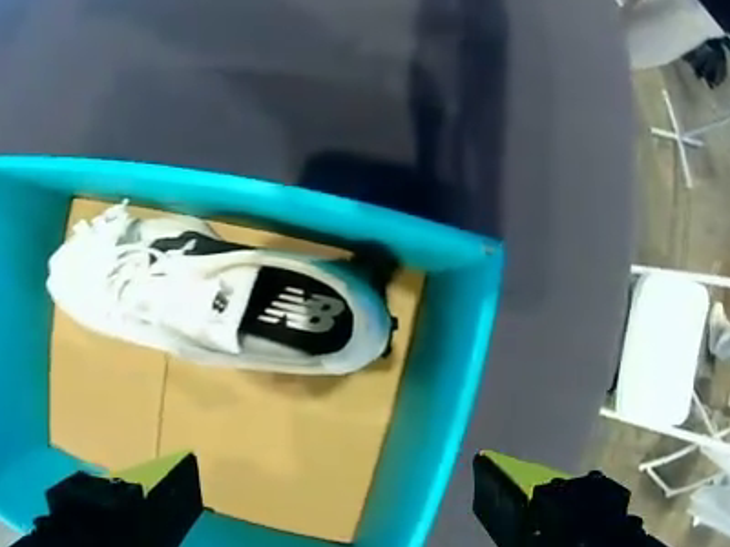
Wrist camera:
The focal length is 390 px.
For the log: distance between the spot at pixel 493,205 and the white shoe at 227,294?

25.3 centimeters

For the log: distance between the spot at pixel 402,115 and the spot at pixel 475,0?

19.9 centimeters

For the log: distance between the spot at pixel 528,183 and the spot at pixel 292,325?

26.2 centimeters

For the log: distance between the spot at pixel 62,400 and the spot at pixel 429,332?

37.3 centimeters

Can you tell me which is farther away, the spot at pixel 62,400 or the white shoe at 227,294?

the spot at pixel 62,400

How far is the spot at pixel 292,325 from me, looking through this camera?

28.0 centimeters

